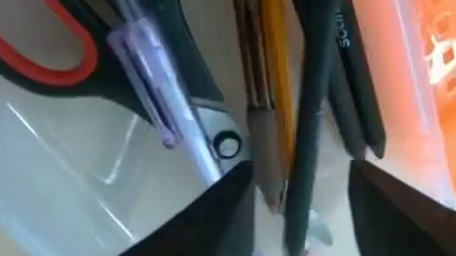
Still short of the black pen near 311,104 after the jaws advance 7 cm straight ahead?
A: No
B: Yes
A: No
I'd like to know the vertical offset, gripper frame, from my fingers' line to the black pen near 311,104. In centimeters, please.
1.0 cm up
